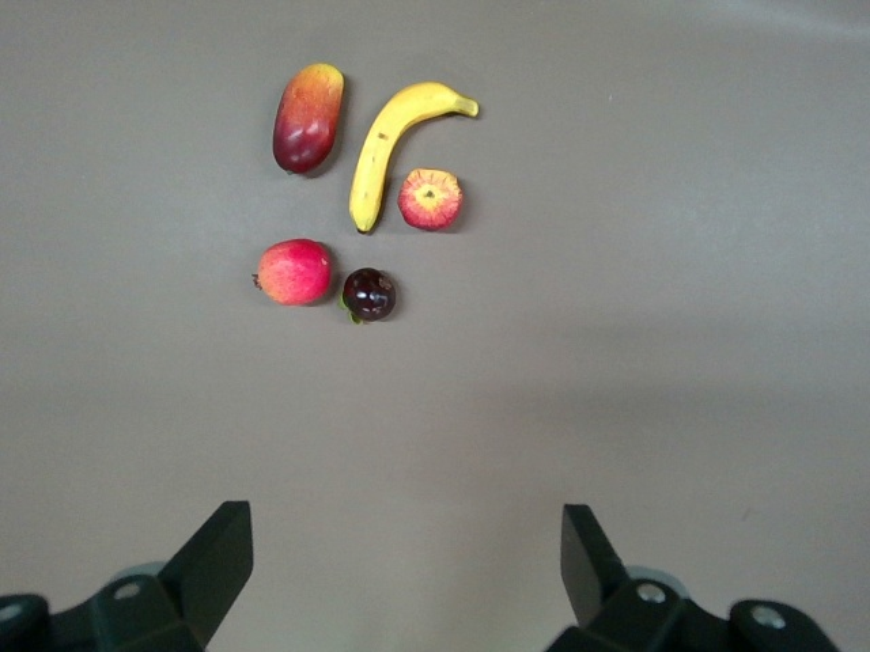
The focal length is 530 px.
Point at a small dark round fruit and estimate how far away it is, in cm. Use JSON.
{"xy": [370, 291], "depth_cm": 58.2}
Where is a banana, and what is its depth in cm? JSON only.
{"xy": [424, 101], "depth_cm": 56.8}
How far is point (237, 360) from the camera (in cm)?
65.1
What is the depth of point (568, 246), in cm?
61.4
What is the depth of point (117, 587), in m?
0.103
